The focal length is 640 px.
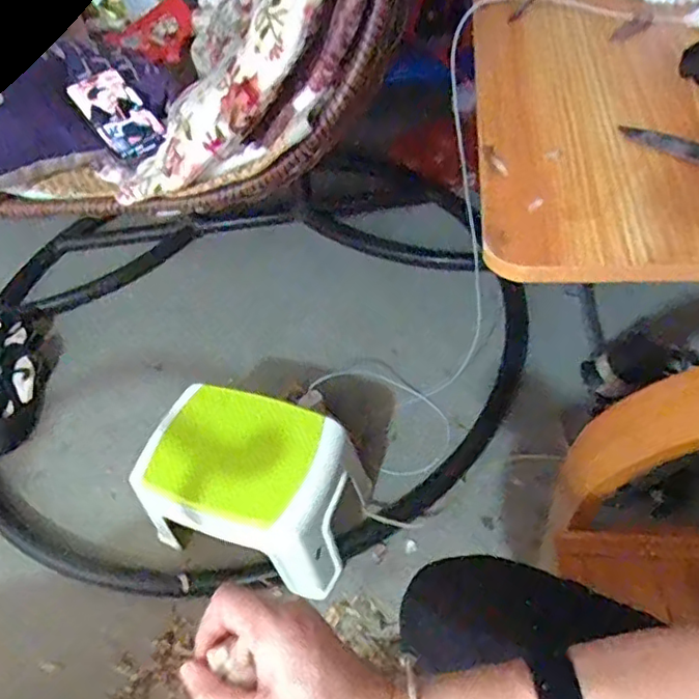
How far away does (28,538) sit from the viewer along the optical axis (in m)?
1.071

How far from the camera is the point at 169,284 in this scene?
1.459m

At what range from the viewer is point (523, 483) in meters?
1.051

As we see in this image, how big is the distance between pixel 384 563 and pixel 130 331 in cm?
75.6

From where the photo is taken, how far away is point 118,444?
1.218m

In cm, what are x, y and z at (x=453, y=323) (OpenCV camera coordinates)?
(22.4, -5.7, 137.0)

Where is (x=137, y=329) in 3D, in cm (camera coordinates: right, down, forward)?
(-46.2, -4.4, 138.7)

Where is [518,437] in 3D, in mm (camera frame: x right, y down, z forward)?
(289, 150, 1092)

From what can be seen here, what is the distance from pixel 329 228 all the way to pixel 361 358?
398mm

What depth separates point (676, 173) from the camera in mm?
497

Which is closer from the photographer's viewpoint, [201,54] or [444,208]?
[201,54]

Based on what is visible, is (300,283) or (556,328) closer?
(556,328)

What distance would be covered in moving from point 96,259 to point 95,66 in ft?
2.673

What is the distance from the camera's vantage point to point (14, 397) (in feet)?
4.098

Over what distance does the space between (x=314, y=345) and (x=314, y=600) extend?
22.36 inches

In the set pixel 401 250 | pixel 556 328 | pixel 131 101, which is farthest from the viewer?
pixel 401 250

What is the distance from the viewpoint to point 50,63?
2.803ft

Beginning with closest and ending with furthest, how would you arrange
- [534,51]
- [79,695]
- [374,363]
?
1. [534,51]
2. [79,695]
3. [374,363]

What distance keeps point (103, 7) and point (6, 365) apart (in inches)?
29.36

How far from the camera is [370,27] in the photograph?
654 millimetres

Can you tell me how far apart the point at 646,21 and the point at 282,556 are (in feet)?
2.635

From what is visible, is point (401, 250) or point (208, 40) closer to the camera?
point (208, 40)

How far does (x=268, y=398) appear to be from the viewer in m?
0.994
